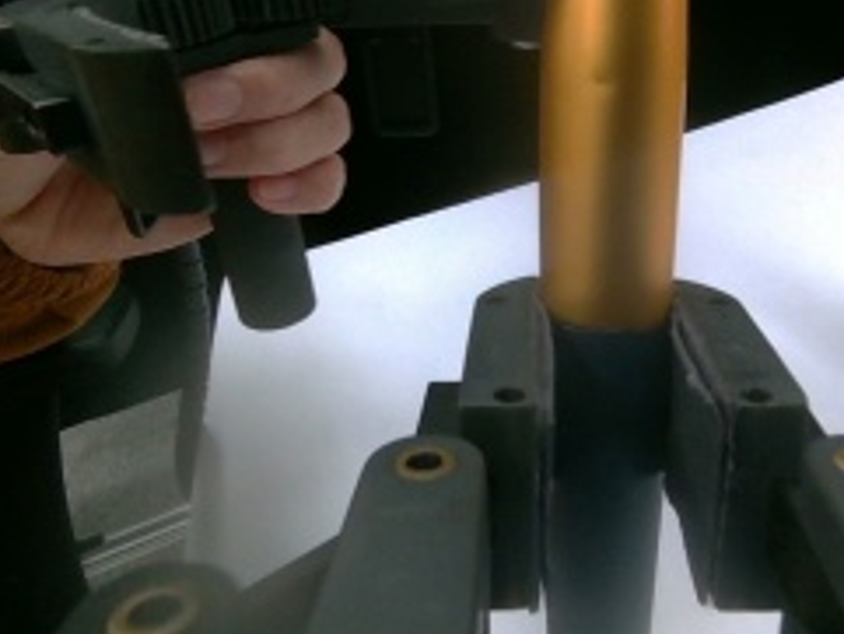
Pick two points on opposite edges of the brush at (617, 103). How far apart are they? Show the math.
Actual size ≈ 1.5 cm
Opposite edges: (541, 103), (684, 103)
Size in pixels = 684 - 541 = 143 px
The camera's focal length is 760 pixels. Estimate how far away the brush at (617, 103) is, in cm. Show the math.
Distance from the camera = focal length × actual size / size in pixels = 760 × 1.5 / 143 = 8.0 cm
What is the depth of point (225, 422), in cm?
36.2
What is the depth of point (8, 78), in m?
0.111
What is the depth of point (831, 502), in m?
0.065
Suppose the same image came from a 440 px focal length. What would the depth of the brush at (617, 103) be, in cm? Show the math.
Distance from the camera = focal length × actual size / size in pixels = 440 × 1.5 / 143 = 4.6 cm
